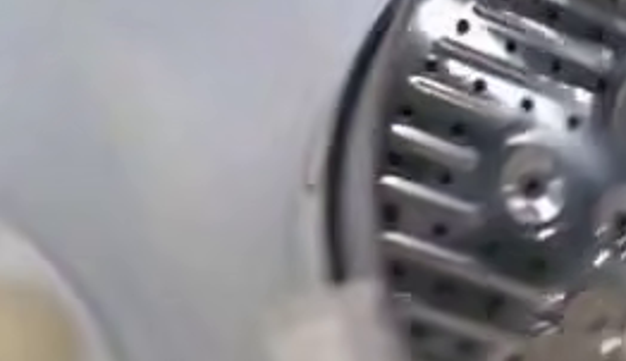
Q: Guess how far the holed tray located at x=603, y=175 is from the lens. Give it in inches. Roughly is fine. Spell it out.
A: fourteen inches
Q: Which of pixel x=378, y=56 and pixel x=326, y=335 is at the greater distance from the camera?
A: pixel x=378, y=56
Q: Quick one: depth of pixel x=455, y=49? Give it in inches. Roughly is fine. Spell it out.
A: fourteen inches
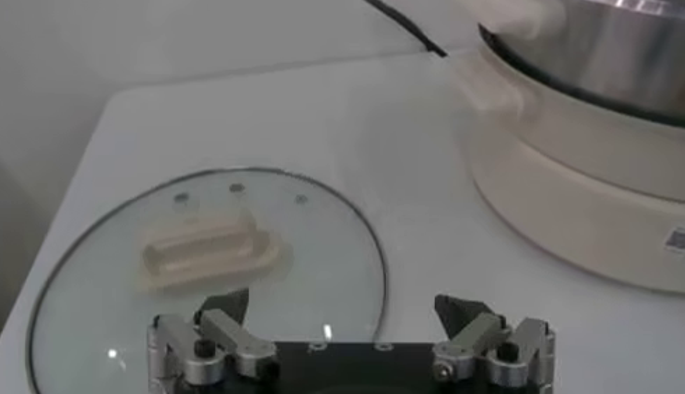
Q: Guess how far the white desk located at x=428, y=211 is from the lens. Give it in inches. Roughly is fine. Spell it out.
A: seventeen inches
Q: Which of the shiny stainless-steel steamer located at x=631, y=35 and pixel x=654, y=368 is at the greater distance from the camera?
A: pixel x=654, y=368
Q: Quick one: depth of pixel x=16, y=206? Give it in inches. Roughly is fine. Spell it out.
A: twenty-seven inches
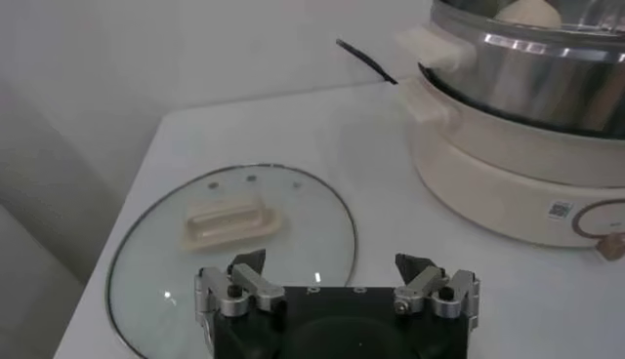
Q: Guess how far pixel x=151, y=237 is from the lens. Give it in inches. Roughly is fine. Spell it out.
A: fifteen inches
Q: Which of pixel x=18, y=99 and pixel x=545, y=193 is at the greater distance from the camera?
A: pixel x=18, y=99
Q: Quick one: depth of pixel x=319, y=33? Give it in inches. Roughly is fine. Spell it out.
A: twenty-three inches
